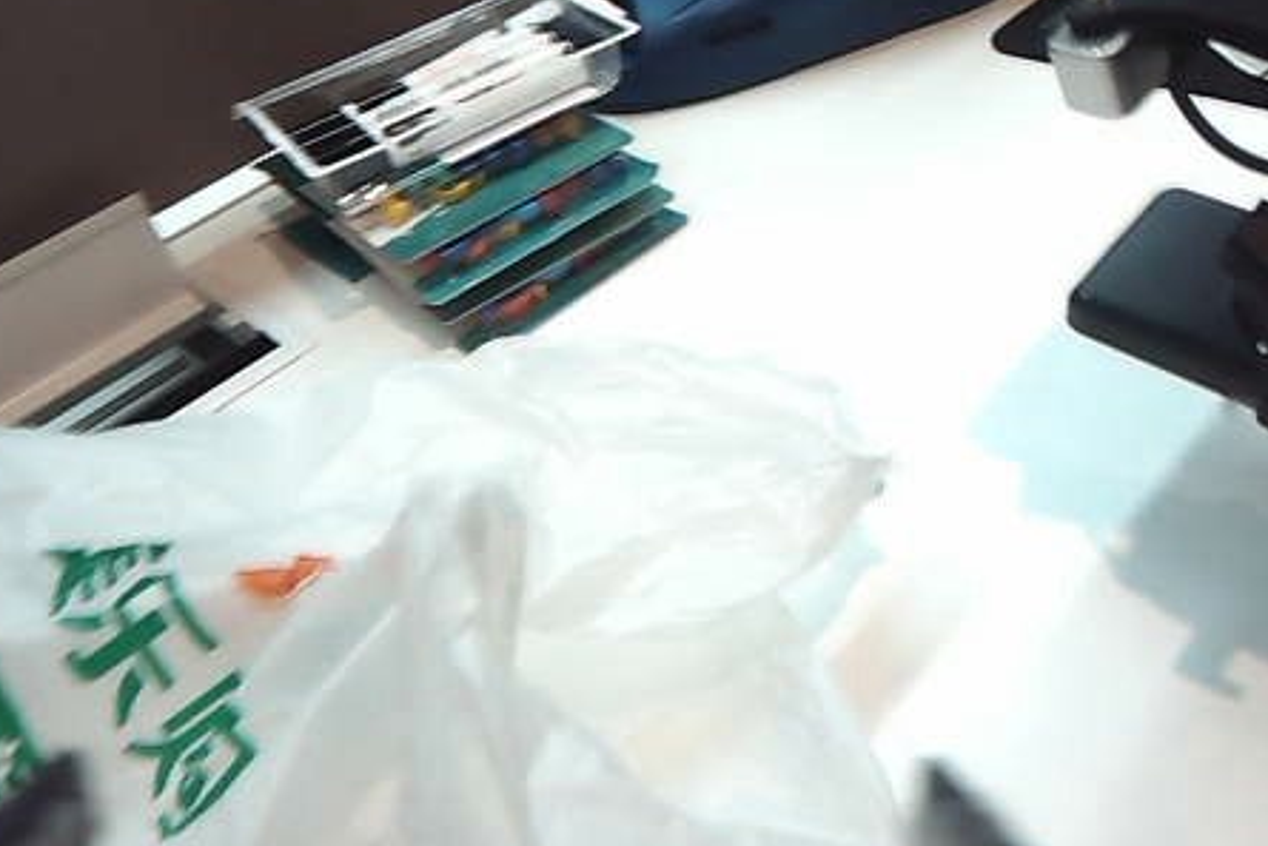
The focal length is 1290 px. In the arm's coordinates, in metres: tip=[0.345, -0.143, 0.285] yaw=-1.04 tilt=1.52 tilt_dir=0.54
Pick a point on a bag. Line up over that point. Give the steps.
Bag: at (400, 679)
Where the gripper would land: below the picture
Gap right in the picture ≈ -0.054 m
Gap up in the picture ≈ 0.094 m
Picture right, in the arm's axes = (cos(yaw), sin(yaw)) = (cos(-1.04), sin(-1.04)) = (0.506, -0.862)
Picture up, in the arm's axes = (-sin(yaw), cos(yaw)) = (0.862, 0.506)
Move = gap right × picture right + gap up × picture up = -0.054 × (0.506, -0.862) + 0.094 × (0.862, 0.506) = (0.054, 0.094) m
Goal = tip + move = (0.345, -0.143) + (0.054, 0.094) = (0.399, -0.049) m
Length of the move = √(0.054² + 0.094²) = 0.108 m
Lined up before moving (within 0.02 m)? 0.108 ≥ 0.02, so no
